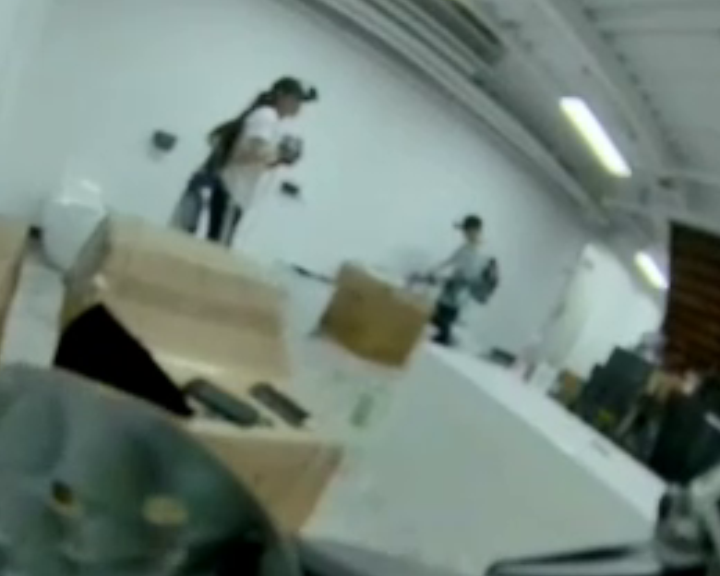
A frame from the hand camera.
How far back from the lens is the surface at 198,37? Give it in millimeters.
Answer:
2662 millimeters
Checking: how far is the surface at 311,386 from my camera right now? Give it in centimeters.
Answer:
234.2 centimeters
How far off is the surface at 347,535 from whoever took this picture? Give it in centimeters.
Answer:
122.2 centimeters
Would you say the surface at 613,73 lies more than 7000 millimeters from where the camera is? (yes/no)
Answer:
no
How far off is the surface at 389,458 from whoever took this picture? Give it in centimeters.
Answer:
177.3 centimeters
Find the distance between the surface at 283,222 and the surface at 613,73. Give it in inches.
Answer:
105.3 inches
